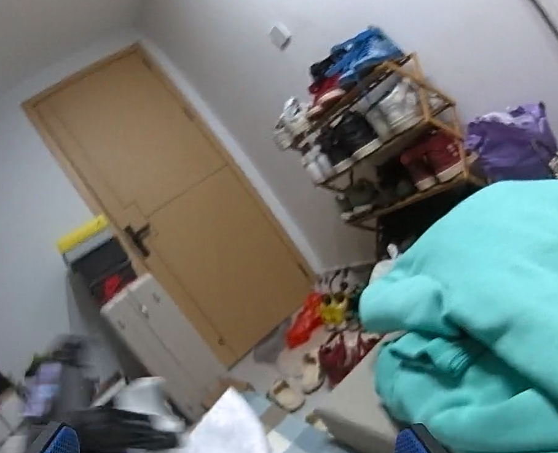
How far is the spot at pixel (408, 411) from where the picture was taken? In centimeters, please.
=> 23.0
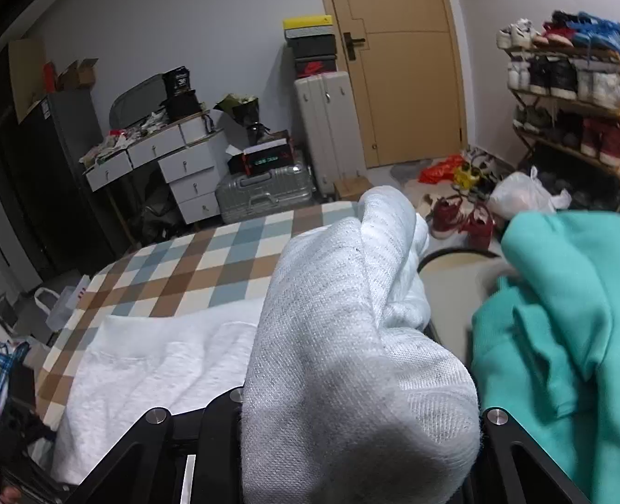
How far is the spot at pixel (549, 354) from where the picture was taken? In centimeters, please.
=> 10.5
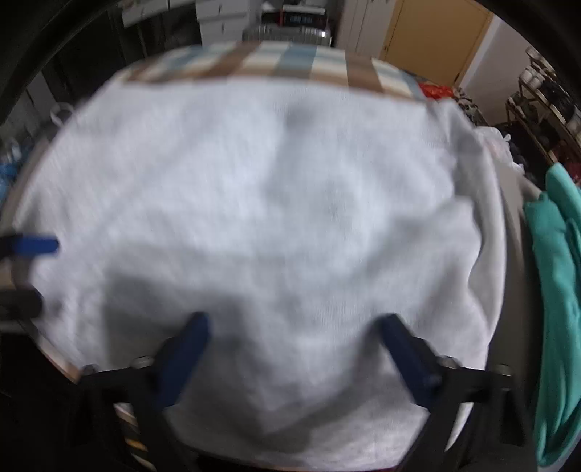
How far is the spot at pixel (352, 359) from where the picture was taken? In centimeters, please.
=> 10.6
